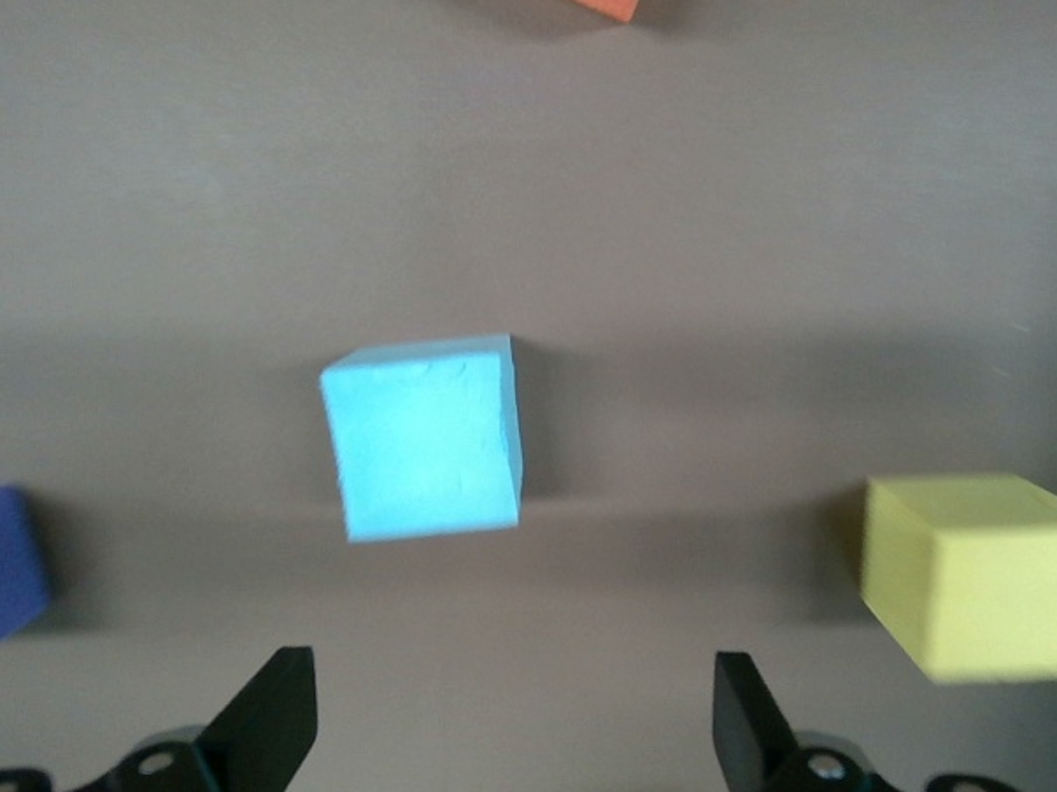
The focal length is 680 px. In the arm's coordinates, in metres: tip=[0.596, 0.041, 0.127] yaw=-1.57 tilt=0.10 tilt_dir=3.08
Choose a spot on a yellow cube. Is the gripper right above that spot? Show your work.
Yellow cube: pixel (991, 577)
Going straight down, the gripper lands at: (539, 488)
Error right in the image ≈ 0.166 m
Error up in the image ≈ -0.017 m
Image right, in the arm's axes = (cos(yaw), sin(yaw)) = (cos(-1.57), sin(-1.57)) = (0.001, -1.000)
Image up, in the arm's axes = (-sin(yaw), cos(yaw)) = (1.000, 0.001)
Move = error right × image right + error up × image up = 0.166 × (0.001, -1.000) + (-0.017) × (1.000, 0.001) = (-0.017, -0.166) m
Target = tip + move = (0.596, 0.041) + (-0.017, -0.166) = (0.579, -0.125) m
Distance to move = √((-0.017)² + (-0.166)²) = 0.167 m
Lined up (within 0.02 m)? 0.167 ≥ 0.02, so no
